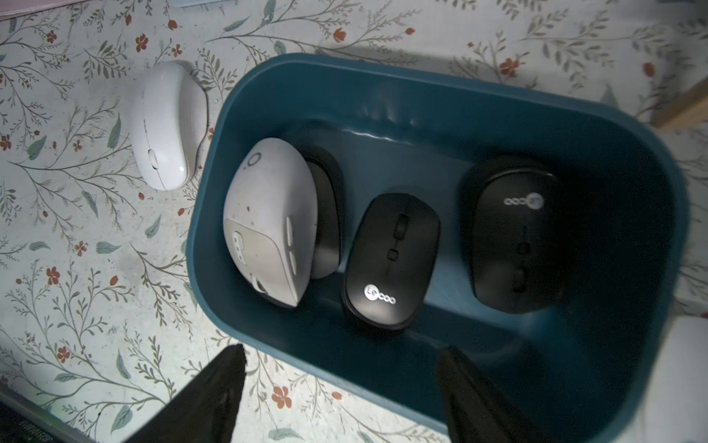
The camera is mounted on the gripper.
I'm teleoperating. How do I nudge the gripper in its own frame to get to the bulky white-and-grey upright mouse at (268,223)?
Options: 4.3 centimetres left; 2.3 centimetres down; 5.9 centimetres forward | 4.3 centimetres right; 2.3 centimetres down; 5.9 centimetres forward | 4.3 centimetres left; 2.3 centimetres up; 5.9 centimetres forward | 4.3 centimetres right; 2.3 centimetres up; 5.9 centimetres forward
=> 4.3 centimetres left; 2.3 centimetres up; 5.9 centimetres forward
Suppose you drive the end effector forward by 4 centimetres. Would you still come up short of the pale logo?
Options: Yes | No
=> Yes
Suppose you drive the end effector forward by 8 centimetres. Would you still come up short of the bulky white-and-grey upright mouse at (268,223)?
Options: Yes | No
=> No
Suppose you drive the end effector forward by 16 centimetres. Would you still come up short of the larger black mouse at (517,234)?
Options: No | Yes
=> No
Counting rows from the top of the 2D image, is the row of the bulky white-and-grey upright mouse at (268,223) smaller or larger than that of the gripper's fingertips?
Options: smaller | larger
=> smaller
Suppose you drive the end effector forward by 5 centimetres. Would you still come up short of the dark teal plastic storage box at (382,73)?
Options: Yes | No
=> Yes
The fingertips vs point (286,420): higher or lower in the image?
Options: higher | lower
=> higher
